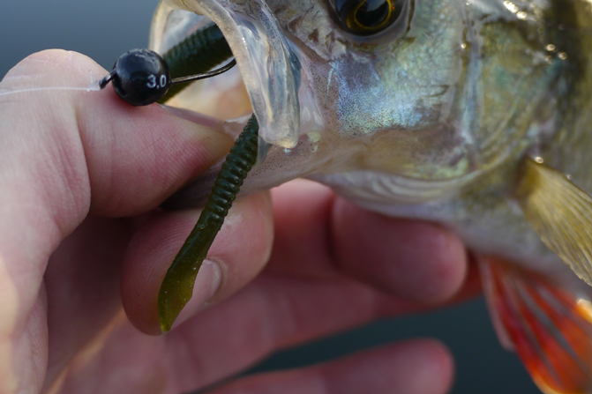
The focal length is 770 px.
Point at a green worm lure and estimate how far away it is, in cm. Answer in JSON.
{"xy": [235, 167], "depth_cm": 10.0}
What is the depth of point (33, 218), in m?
0.096
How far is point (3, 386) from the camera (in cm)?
9.5
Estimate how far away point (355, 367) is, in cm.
18.6
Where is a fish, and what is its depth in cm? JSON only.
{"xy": [483, 113], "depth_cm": 13.4}
